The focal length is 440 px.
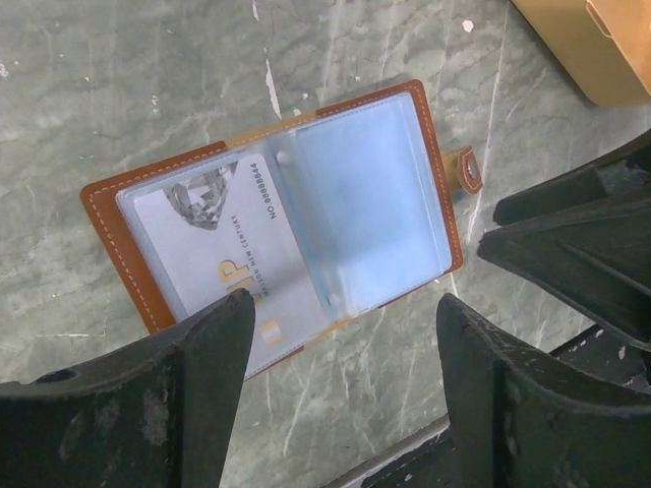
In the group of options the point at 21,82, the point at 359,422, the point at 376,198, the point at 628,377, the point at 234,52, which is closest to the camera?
the point at 21,82

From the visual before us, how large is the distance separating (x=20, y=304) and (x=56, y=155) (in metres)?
0.06

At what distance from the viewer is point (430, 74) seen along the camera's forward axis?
0.747 feet

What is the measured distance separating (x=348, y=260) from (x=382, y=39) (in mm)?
110

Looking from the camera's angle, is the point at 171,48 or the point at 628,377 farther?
the point at 628,377

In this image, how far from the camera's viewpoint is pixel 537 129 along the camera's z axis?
26.6cm

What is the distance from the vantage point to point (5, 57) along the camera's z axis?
6.20 inches

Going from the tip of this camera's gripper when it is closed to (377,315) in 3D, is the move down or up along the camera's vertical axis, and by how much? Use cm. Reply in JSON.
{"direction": "down", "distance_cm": 2.1}

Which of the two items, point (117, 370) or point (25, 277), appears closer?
point (117, 370)

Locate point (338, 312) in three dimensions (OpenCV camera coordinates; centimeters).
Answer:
(0.7, 3.3, 21.4)

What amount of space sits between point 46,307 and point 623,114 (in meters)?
0.36

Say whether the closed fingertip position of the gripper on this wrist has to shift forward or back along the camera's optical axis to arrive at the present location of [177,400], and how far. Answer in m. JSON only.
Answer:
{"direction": "back", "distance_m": 0.063}

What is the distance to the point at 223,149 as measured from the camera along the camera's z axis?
186mm

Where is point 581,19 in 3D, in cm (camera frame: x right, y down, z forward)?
(13.3, -11.7, 21.7)

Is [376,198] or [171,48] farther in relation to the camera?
[376,198]

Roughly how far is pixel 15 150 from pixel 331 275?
0.425 ft

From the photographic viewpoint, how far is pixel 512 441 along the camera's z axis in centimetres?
6.8

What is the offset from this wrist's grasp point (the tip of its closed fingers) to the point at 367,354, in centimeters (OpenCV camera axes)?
(1.7, 4.2, 9.0)

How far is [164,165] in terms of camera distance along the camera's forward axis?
0.18m

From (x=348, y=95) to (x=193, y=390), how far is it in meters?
0.16

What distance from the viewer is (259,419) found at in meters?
0.22

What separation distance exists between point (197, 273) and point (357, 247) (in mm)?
74

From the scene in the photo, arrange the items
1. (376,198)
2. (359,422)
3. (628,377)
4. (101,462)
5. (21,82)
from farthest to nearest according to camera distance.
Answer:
1. (628,377)
2. (359,422)
3. (376,198)
4. (21,82)
5. (101,462)

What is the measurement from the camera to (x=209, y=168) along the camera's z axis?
0.585 ft

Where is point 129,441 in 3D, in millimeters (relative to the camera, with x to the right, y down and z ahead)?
(-30, 30, 69)

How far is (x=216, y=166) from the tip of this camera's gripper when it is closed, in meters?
0.08

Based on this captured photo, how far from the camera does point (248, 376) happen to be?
198mm
